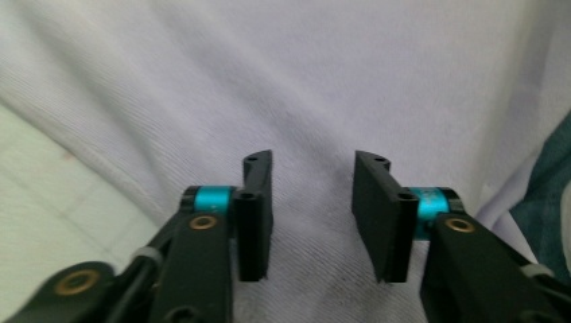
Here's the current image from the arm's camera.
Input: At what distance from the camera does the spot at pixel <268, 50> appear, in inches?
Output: Roughly 6.4 inches.
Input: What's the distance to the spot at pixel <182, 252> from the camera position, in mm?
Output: It's 61 millimeters away.
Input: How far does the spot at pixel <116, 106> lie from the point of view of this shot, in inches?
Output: It's roughly 5.5 inches from the lens.
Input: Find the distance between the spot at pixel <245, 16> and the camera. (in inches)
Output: Roughly 6.9 inches.
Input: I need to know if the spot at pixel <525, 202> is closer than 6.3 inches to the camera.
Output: No.
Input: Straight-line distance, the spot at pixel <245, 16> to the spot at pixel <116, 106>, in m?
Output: Looks like 0.091 meters.
